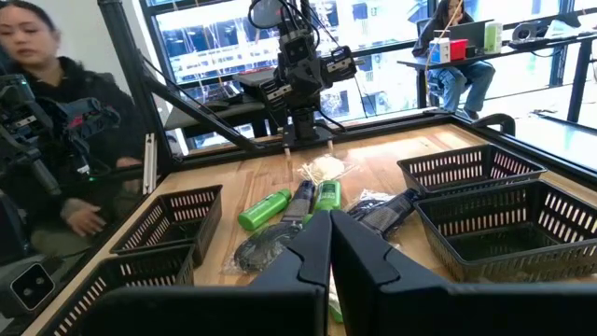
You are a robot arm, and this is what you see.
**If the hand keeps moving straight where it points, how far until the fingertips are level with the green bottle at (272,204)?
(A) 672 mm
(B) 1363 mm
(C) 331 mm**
C

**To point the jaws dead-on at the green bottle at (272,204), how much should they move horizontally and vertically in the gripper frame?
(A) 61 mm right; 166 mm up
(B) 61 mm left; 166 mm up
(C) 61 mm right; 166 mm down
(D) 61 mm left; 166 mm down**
D

